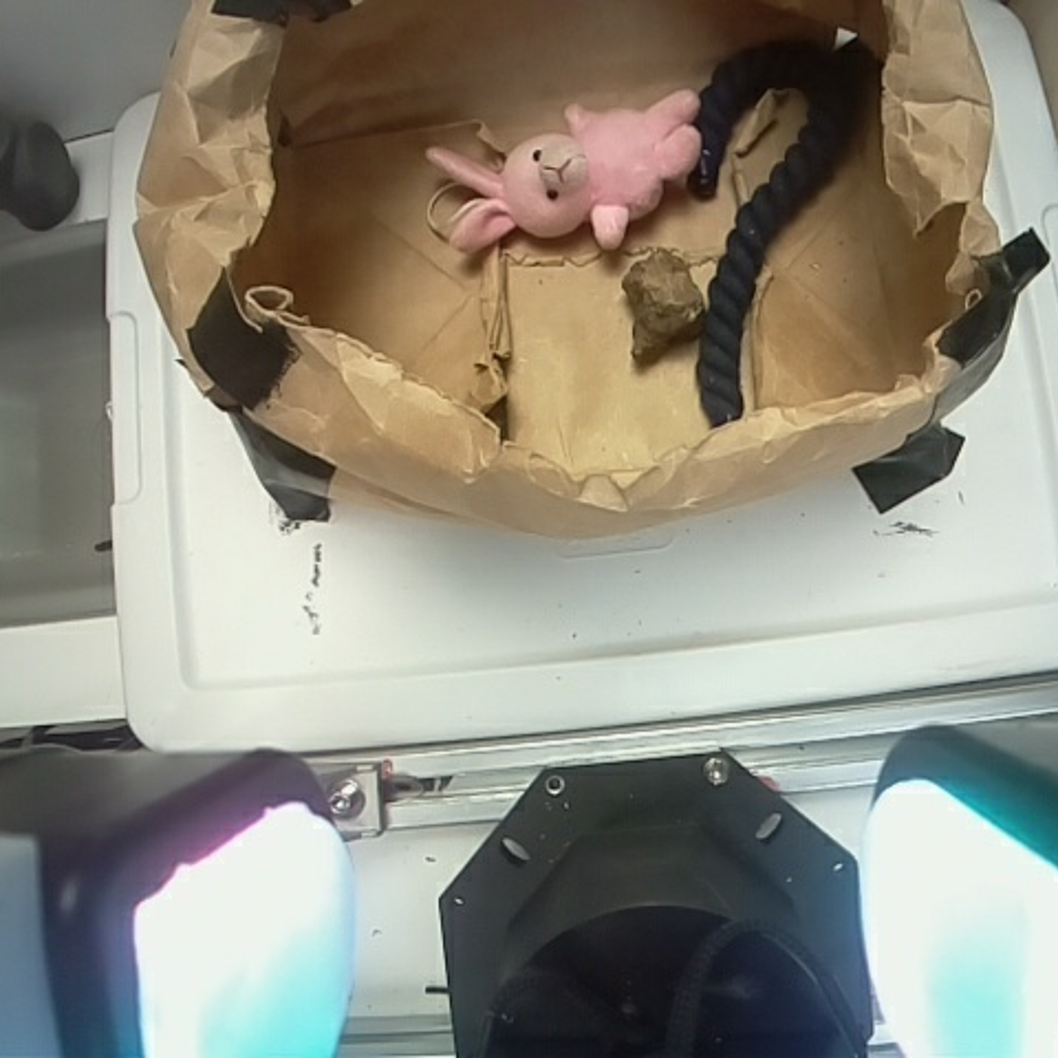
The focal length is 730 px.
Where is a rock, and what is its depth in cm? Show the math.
Location: (662, 303)
Opposite edges: (656, 250), (671, 344)
Size in pixels = √((671 - 656)² + (344 - 250)²) = 95 px
Real size ≈ 3.5 cm
Distance from the camera = focal length · real size / size in pixels = 730 · 3.5 / 95 = 26.9 cm
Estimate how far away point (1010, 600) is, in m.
0.278
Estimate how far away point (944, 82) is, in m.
0.193
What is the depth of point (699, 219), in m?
0.298
